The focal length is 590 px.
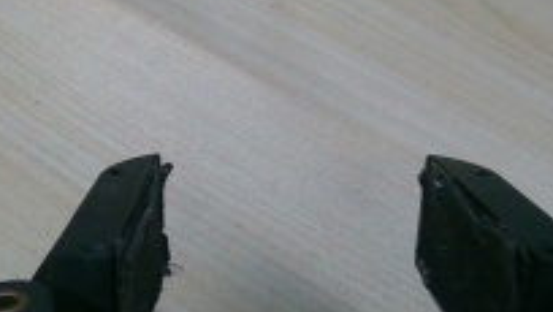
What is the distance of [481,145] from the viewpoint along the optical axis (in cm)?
15.5

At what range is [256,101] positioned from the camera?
0.156 meters

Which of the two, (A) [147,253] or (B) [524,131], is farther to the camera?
(B) [524,131]

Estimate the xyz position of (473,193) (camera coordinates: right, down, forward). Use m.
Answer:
(0.027, 0.005, 0.084)

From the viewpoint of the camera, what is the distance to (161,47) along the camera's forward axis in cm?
16.2

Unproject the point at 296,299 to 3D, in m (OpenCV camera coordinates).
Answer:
(0.004, 0.032, 0.132)

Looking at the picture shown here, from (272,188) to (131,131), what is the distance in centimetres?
3.9

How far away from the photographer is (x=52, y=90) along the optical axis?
153 millimetres

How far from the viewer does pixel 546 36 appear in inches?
6.83

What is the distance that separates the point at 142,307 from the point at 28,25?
114 millimetres

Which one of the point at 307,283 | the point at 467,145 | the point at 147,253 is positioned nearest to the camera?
the point at 147,253

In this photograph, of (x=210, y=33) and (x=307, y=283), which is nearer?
(x=307, y=283)

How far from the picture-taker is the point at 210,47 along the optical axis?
0.163m

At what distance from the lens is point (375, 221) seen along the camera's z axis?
5.61 inches

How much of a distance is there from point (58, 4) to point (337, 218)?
0.330 ft

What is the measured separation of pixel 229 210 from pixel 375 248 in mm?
35

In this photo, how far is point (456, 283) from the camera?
0.086 meters

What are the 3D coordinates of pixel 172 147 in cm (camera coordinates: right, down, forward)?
(-2.7, -0.2, 14.8)

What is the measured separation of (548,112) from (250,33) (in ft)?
0.272

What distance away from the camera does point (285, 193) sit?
0.144 meters

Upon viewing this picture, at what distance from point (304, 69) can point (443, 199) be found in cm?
8.0

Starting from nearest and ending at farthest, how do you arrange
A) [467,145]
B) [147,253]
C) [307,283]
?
[147,253] → [307,283] → [467,145]
